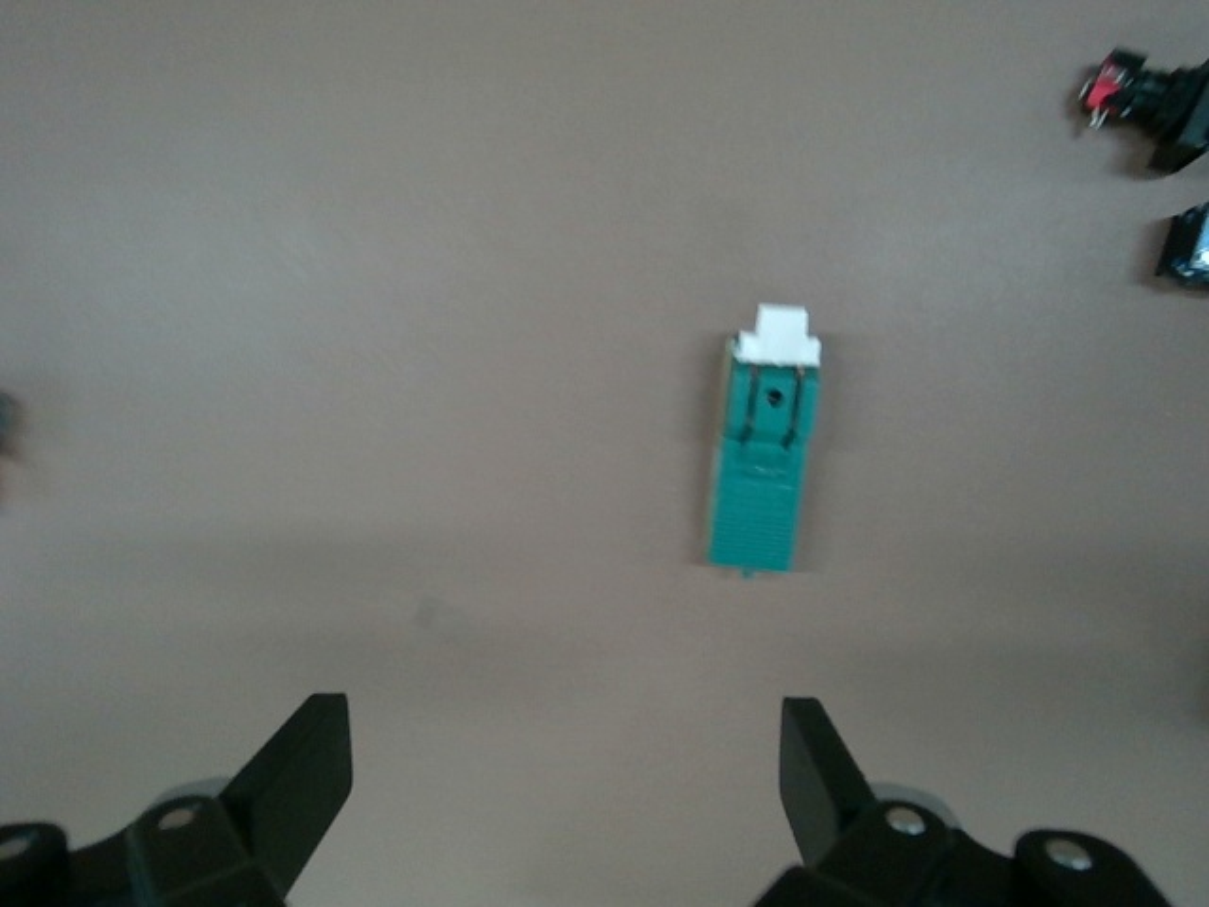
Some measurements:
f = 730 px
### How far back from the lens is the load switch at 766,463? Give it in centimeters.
Roughly 38.0 centimeters.

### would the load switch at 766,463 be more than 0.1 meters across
No.

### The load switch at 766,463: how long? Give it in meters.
Roughly 0.138 meters.

